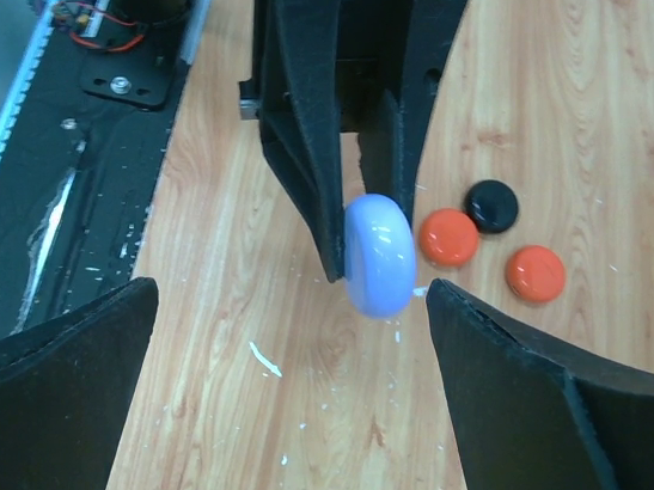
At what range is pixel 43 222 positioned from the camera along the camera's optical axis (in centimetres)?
33.8

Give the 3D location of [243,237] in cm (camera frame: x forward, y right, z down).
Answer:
(36.9, -6.7, -0.6)

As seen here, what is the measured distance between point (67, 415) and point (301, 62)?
126 mm

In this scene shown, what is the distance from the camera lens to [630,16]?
1.696 feet

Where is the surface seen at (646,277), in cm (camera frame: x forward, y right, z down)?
(43.8, 29.5, 3.0)

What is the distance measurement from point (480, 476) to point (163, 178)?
325mm

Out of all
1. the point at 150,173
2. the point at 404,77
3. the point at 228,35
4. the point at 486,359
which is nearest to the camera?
the point at 486,359

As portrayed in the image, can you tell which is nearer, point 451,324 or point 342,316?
point 451,324

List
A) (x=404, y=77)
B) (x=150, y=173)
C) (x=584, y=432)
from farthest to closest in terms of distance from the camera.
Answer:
1. (x=150, y=173)
2. (x=404, y=77)
3. (x=584, y=432)

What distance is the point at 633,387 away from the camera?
6.7 cm

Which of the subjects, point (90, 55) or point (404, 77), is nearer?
point (404, 77)

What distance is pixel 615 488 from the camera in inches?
2.58

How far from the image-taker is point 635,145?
47.3 centimetres

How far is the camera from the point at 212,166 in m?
0.378

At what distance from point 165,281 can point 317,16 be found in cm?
25.4

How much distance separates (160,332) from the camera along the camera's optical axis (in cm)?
34.0

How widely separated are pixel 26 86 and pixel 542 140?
459 millimetres

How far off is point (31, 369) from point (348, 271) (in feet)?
0.402

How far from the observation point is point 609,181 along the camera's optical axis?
45.6 centimetres

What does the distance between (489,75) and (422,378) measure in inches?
11.72

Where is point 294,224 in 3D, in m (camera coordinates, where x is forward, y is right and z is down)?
(0.381, -0.027, -0.017)

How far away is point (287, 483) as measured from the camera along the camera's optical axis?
33.4 cm

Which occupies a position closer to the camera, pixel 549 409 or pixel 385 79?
pixel 549 409
